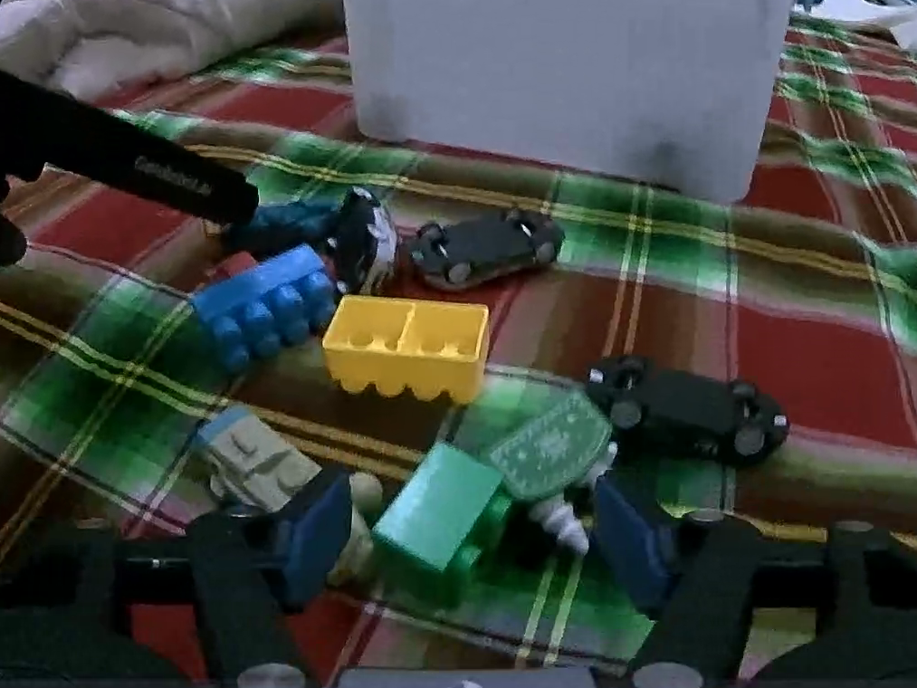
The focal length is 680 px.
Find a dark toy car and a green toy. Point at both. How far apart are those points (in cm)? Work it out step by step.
Dark toy car: pixel (454, 258), depth ≈ 26.4 cm
Green toy: pixel (444, 519), depth ≈ 15.6 cm
Offset across the image ≈ 7.2 cm
Depth offset = 26.4 - 15.6 = 10.8 cm
Straight-line distance = √(offset across the image² + depth offset²) = √(7.2² + 10.8²) = 13.0 cm
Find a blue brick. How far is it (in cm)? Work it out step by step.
Position in the image: (279, 302)
Edge pixels: (250, 269), (287, 344)
Apparent size = √((287 - 250)² + (344 - 269)²) = 84 px
True size ≈ 3.0 cm
Distance from the camera = focal length · true size / apparent size = 680 · 3.0 / 84 = 24.3 cm
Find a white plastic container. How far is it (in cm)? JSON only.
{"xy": [600, 41], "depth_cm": 31.6}
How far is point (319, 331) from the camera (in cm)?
24.5
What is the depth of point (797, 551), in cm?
8.2
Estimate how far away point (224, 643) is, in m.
0.062
